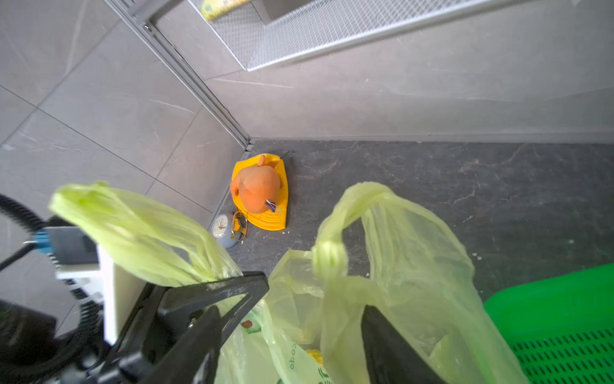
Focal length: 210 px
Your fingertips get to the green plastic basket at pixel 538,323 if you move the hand twenty-nine centimetres to the right, sixteen centimetres down and eleven centimetres forward.
